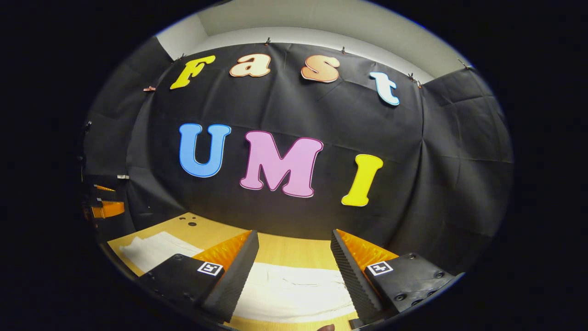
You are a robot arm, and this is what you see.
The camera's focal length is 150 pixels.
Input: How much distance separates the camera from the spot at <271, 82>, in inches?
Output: Around 24.9 in
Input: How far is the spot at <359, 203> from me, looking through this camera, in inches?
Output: Around 30.5 in
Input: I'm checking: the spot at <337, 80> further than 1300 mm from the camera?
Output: No
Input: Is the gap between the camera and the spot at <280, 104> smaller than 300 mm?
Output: No
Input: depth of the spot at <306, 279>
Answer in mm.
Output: Around 459 mm
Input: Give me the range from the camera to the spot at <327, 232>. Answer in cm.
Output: Around 80.9 cm
